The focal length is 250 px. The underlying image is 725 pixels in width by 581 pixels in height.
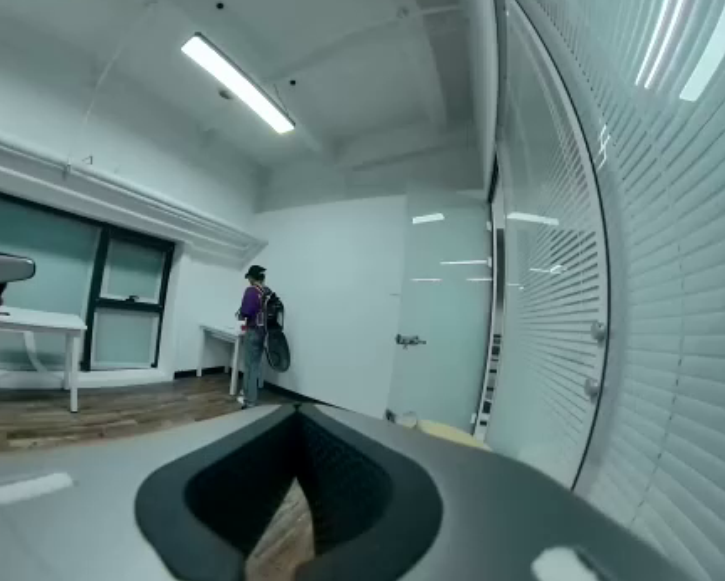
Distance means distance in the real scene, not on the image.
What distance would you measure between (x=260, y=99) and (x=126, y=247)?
221.6 centimetres

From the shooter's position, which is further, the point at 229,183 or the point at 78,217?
the point at 229,183

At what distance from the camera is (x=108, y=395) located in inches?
62.77

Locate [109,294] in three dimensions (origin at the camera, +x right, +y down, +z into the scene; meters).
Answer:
(-2.745, 0.074, 1.923)

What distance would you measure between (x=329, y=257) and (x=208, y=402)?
6.990ft

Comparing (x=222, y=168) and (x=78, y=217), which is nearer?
(x=78, y=217)

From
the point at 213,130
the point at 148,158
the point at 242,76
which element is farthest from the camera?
the point at 213,130

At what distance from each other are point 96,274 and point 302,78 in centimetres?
301.5

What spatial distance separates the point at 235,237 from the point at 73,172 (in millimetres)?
2091

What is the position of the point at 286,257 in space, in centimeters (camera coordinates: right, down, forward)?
(-98.4, -43.0, 317.5)

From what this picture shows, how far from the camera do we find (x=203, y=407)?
6.911 feet

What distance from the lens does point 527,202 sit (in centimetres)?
106.4

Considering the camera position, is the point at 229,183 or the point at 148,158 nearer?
the point at 148,158

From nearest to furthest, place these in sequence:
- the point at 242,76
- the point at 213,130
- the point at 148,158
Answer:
the point at 242,76
the point at 148,158
the point at 213,130

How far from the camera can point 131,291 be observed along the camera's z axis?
7.149ft

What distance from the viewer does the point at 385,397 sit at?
258.0 cm

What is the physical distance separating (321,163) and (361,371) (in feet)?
8.88

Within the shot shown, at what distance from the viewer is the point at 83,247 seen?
158.7 centimetres

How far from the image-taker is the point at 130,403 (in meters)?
1.65

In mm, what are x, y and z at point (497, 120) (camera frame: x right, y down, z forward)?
(833, -961, 1285)

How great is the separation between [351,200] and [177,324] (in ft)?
8.63

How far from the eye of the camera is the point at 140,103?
162.9 cm

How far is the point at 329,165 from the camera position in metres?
3.12
